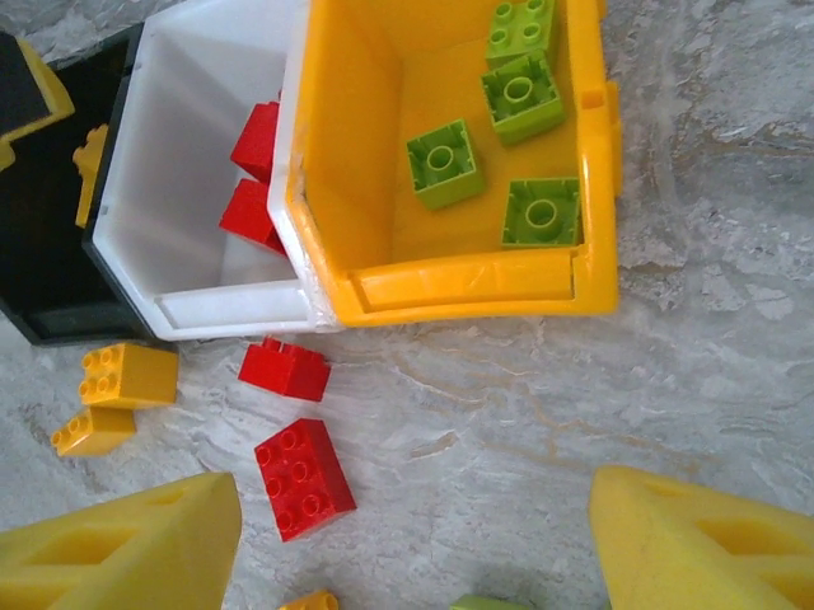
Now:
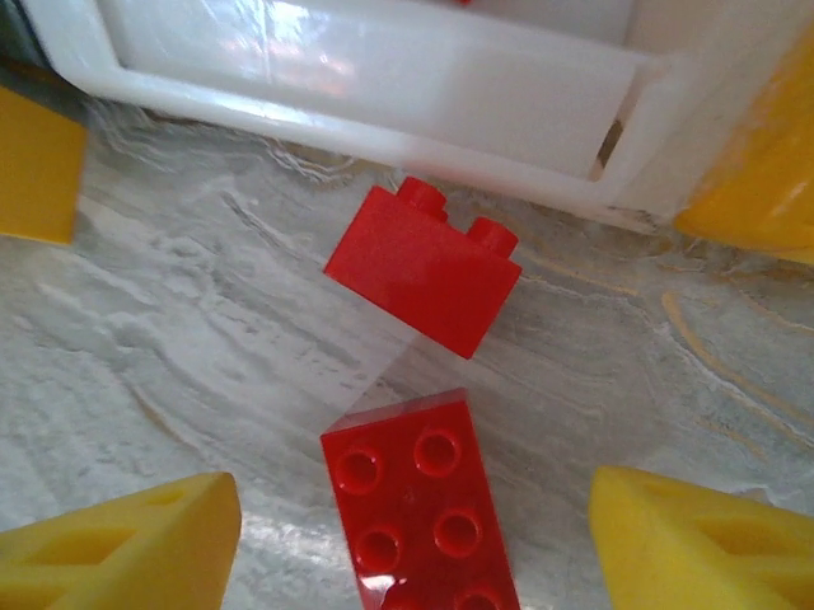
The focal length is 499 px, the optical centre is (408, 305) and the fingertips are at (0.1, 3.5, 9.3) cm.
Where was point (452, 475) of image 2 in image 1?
[294, 448]
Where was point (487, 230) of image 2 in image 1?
[289, 348]
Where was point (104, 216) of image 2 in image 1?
[186, 388]
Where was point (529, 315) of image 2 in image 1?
[343, 380]
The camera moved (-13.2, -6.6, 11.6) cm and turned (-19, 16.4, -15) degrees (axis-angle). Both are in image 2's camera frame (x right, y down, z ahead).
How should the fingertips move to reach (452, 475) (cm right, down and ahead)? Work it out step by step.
In image 1: (294, 448)
Lens distortion: small
With the camera's turn undone = (294, 448) rotated by (19, -16.4, 15) degrees = (120, 229)
Disparity in x = 120 - 452 = -332 px
Pixels from centre = 120 - 408 = -288 px
Depth = (focal length × move right - pixels from centre × move ahead) / disparity = (499 × (-13.2) - (-288) × 11.6) / (-332) = (-6586.8 - (-3340.8)) / (-332) = -3246 / (-332) = 9.8 cm
Right of the camera = (x - centre x) × depth / focal length = (452 - 408) × 9.8 / 499 = 0.9 cm
Down from the camera = (y - centre y) × depth / focal length = (475 - 305) × 9.8 / 499 = 3.3 cm
From the fingertips = (right, down, depth) - fingertips = (0.9, 3.3, 9.8) - (0.1, 3.5, 9.3) = (0.8, -0.2, 0.5) cm
Between the fingers? yes
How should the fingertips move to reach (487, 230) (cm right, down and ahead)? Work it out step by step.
In image 1: (289, 348)
Lens distortion: small
With the camera's turn undone = (289, 348) rotated by (19, -16.4, 15) degrees = (129, 116)
Disparity in x = 129 - 487 = -358 px
Pixels from centre = 129 - 408 = -279 px
Depth = (focal length × move right - pixels from centre × move ahead) / disparity = (499 × (-13.2) - (-279) × 11.6) / (-358) = (-6586.8 - (-3236.4)) / (-358) = -3350.4 / (-358) = 9.4 cm
Right of the camera = (x - centre x) × depth / focal length = (487 - 408) × 9.4 / 499 = 1.5 cm
Down from the camera = (y - centre y) × depth / focal length = (230 - 305) × 9.4 / 499 = -1.4 cm
From the fingertips = (right, down, depth) - fingertips = (1.5, -1.4, 9.4) - (0.1, 3.5, 9.3) = (1.4, -4.9, 0.1) cm
Between the fingers? no
